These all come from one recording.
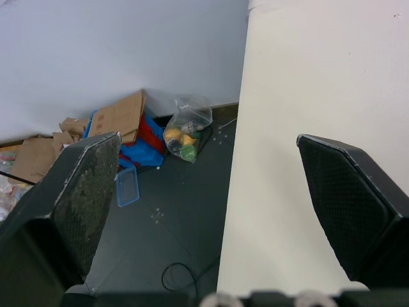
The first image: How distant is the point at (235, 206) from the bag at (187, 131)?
~872 mm
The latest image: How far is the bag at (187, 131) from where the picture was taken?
~1073 mm
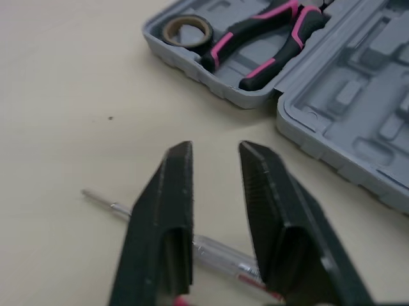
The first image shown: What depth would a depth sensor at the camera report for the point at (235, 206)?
~218 mm
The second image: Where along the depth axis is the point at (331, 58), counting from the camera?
~186 mm
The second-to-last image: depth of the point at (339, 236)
~74 mm
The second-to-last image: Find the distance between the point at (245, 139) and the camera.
~259 mm
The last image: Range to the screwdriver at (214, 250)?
~135 mm
